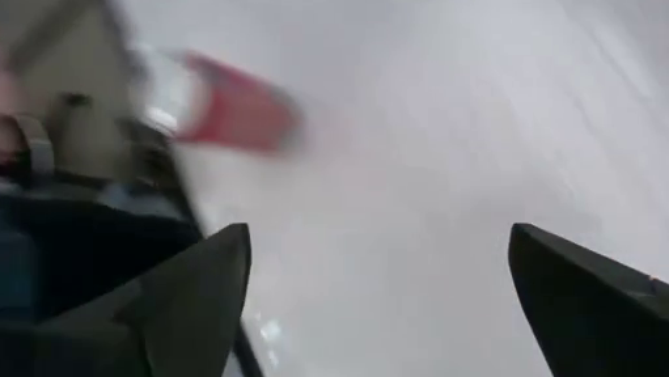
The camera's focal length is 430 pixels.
### Which sits in front relative to the camera, the surface at (x=496, y=138) or the surface at (x=595, y=375)?
[A] the surface at (x=595, y=375)
[B] the surface at (x=496, y=138)
[A]

### please estimate depth for the surface at (x=380, y=301)
[A] 36 cm
[B] 9 cm
[C] 18 cm
[A]

### Tell me how far into the scene the surface at (x=288, y=169) sits, measured from the camera.
[A] 70 cm
[B] 39 cm
[B]

### does the camera sit more than 300 cm from the surface at (x=58, y=93)
[A] No
[B] Yes
[A]

